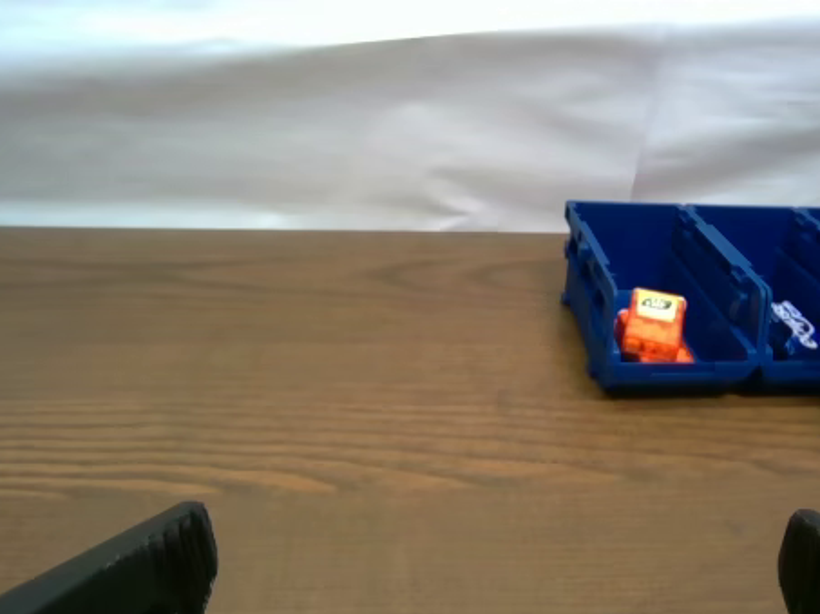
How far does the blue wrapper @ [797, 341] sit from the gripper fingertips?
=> 37.5cm
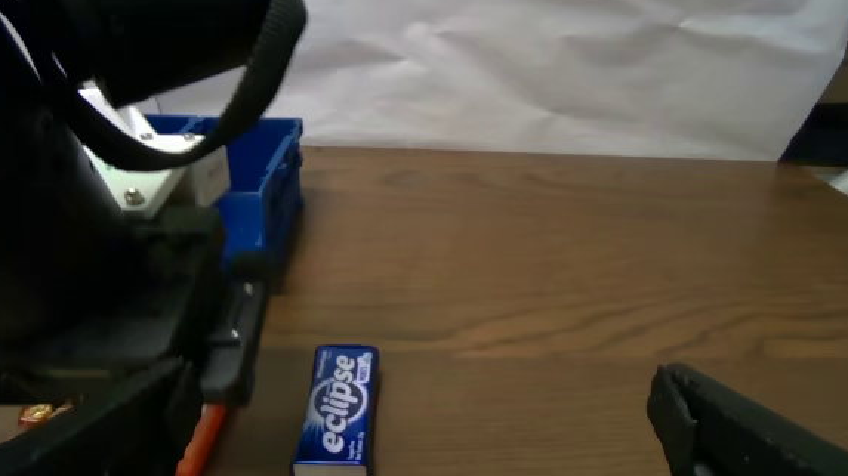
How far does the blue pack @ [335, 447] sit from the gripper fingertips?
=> 16.7cm
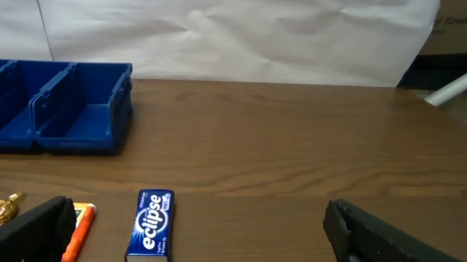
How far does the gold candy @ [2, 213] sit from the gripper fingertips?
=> 27.5cm
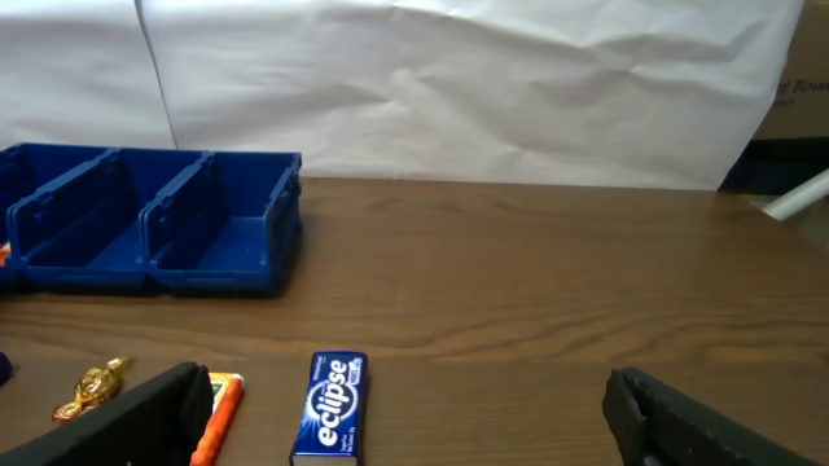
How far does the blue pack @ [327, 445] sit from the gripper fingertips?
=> 16.6cm
